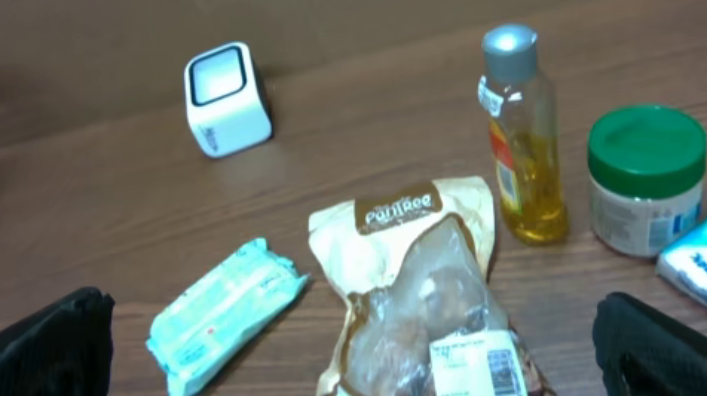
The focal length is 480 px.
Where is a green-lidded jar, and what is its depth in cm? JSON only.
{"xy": [648, 138], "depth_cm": 29.3}
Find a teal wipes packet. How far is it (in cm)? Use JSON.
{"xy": [229, 304], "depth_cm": 37.6}
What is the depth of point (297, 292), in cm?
38.4
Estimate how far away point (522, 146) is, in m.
0.306
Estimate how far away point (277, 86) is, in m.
0.693
